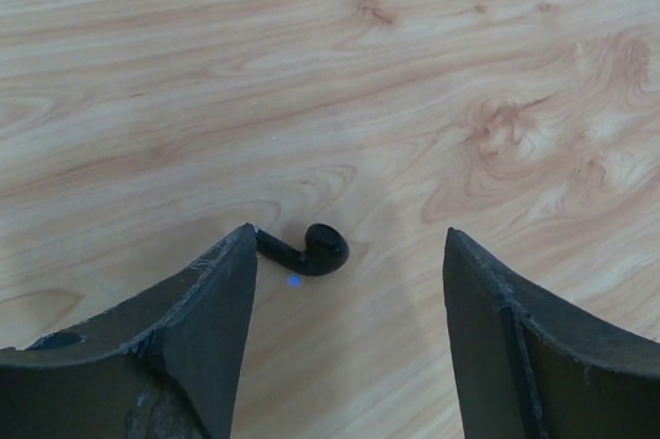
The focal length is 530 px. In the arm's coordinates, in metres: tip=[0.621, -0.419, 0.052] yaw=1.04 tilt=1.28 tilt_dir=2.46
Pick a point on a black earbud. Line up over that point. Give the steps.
Black earbud: pixel (324, 256)
Where the gripper would land: (320, 254)
Gap right in the image ≈ 0.001 m
Gap up in the image ≈ 0.000 m
Image right, in the arm's axes = (cos(yaw), sin(yaw)) = (cos(1.04), sin(1.04)) = (0.506, 0.862)
Image up, in the arm's axes = (-sin(yaw), cos(yaw)) = (-0.862, 0.506)
Move = gap right × image right + gap up × image up = 0.001 × (0.506, 0.862) + 0.000 × (-0.862, 0.506) = (0.001, 0.001) m
New position = tip + move = (0.621, -0.419) + (0.001, 0.001) = (0.622, -0.418) m
Length of the move = √(0.001² + 0.001²) = 0.001 m
Lined up before moving (within 0.02 m)? 0.001 < 0.02, so yes
